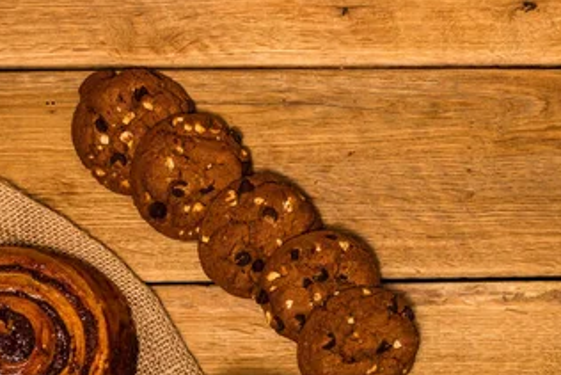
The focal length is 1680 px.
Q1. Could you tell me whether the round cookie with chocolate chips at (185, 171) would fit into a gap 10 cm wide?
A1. Yep

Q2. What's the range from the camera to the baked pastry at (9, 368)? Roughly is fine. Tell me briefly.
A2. Maybe 75 cm.

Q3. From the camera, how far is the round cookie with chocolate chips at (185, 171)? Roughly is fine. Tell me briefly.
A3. Roughly 78 cm from the viewpoint.

